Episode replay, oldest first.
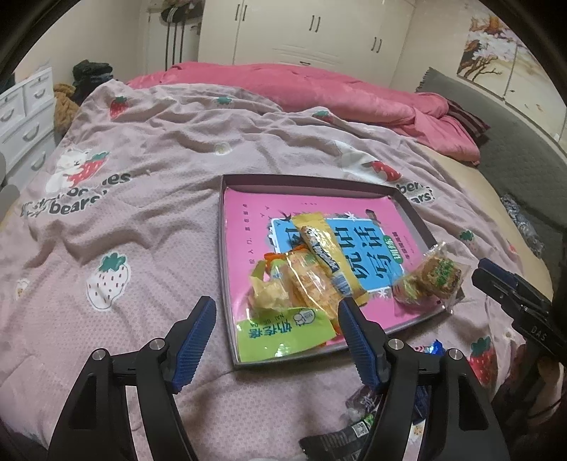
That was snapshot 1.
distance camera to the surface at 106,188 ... 22.6 centimetres
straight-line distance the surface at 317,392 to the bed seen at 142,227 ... 24.9 centimetres
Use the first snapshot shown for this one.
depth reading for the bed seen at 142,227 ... 21.6 centimetres
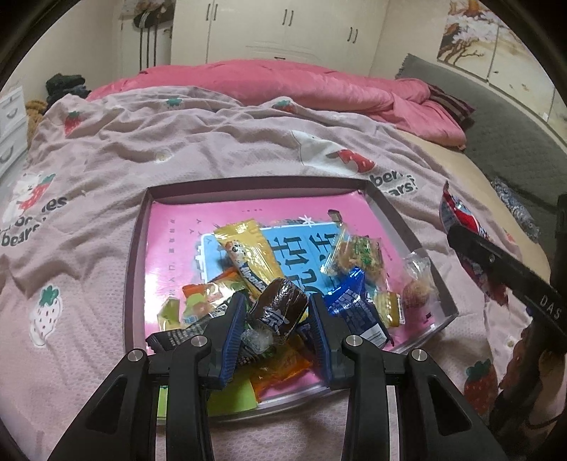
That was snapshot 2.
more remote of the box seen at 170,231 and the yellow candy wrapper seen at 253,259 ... The box
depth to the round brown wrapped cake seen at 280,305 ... 11.0 centimetres
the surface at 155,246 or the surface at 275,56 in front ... The surface at 155,246
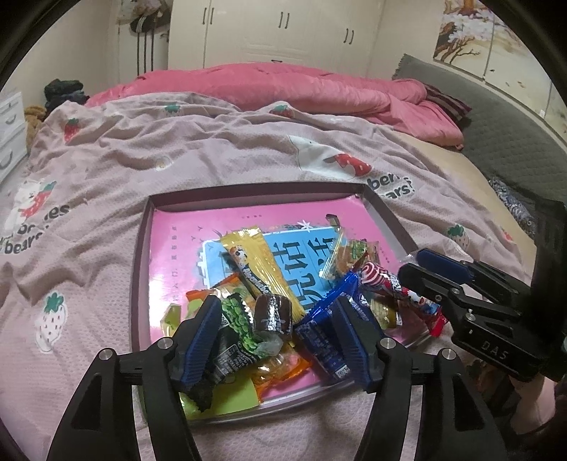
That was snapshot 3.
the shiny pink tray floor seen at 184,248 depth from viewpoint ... 21.2 centimetres
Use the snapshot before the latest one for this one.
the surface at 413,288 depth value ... 18.5 centimetres
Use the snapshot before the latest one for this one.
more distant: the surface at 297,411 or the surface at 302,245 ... The surface at 302,245
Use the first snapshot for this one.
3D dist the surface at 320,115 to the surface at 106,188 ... 49.9 centimetres
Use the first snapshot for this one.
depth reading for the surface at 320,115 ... 48.6 centimetres
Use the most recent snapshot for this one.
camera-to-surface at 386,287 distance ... 17.3 centimetres
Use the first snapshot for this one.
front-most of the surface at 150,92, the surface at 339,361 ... The surface at 339,361
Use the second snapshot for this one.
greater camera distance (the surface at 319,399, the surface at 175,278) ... The surface at 175,278
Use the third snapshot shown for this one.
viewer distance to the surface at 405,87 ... 100.5 centimetres
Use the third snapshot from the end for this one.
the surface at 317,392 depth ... 15.6 centimetres
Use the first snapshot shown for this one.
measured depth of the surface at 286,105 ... 54.7 centimetres
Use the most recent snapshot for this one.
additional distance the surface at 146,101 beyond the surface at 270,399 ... 23.4 centimetres
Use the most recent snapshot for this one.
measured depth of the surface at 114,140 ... 31.2 centimetres
